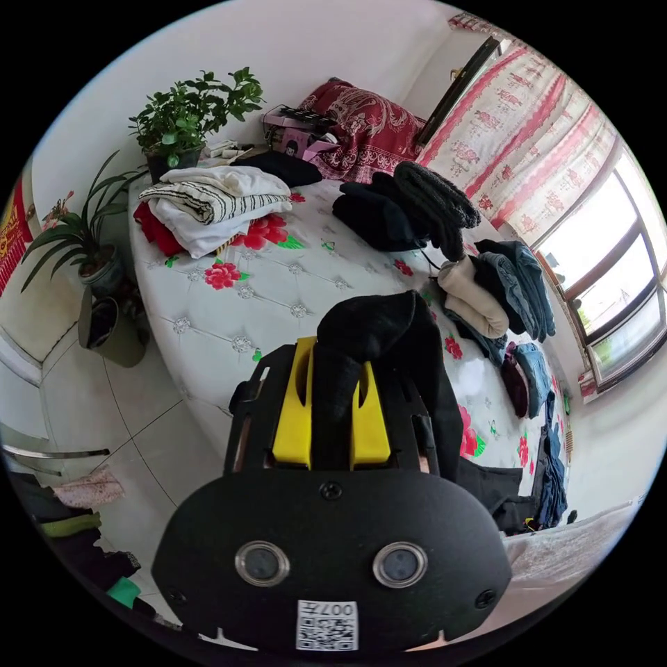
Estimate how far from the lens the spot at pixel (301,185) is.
Roughly 0.579 meters.
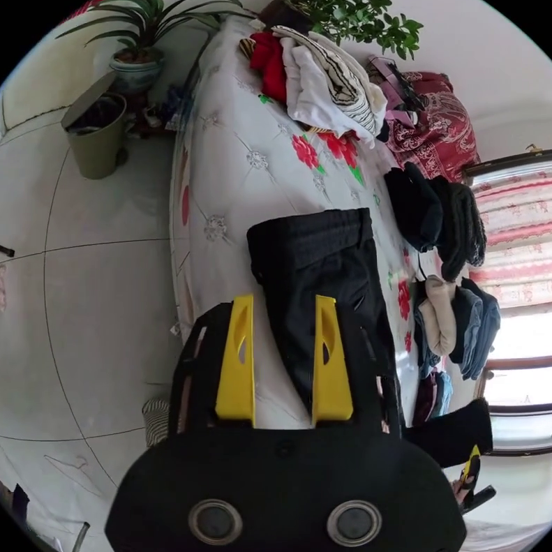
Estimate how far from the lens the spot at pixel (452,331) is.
Roughly 0.442 meters.
